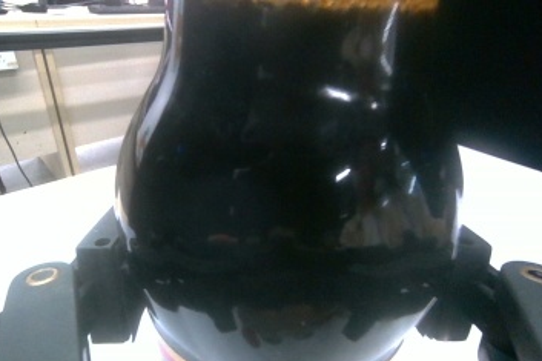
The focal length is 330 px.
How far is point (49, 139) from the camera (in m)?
1.331
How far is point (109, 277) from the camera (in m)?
0.075
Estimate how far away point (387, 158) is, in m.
0.057
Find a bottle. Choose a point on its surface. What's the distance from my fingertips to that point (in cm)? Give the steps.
Where the fingertips would meet: pixel (265, 203), depth ≈ 11.2 cm
Bottle: pixel (290, 186), depth ≈ 5.7 cm
Forward = object depth − fingertip depth = 5.7 − 11.2 = -5.5 cm
Right of the fingertips ≈ -0.1 cm
Down from the fingertips ≈ -0.6 cm
Total distance = √(forward² + right² + down²) = √((-5.5)² + (-0.1)² + (-0.6)²) = 5.5 cm
